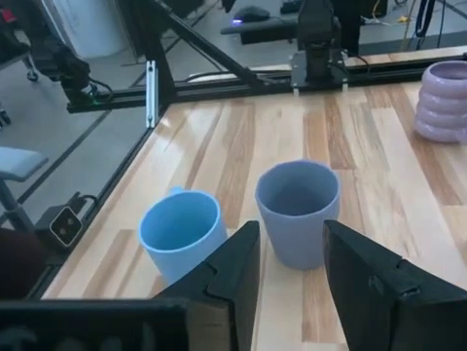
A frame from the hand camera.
Width of the grey-blue mug near (297, 189) please.
76 millimeters
Could you estimate how far the lilac mug near (447, 96) is from the camera?
453 millimeters
I'd like to know the distance between the grey-blue mug near (297, 189) and the light blue mug near (183, 233).
148 millimeters
